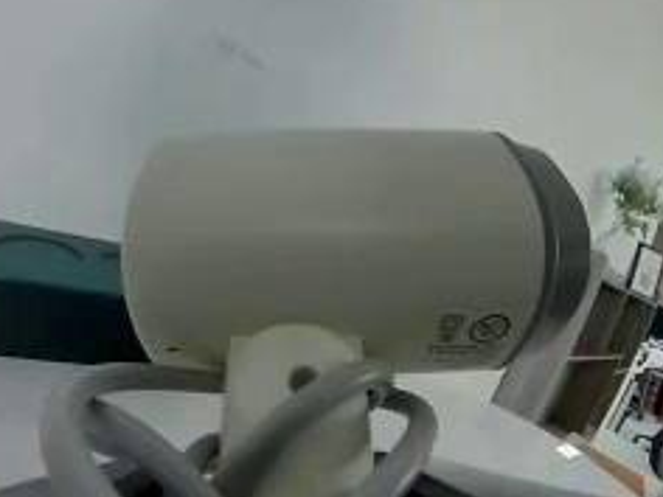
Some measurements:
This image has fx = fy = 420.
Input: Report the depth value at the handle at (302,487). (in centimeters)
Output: approx. 8.9 cm
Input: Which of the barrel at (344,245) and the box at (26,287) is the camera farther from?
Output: the box
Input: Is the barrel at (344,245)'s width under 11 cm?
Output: yes
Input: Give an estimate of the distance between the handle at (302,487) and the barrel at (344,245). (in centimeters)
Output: approx. 5.8 cm
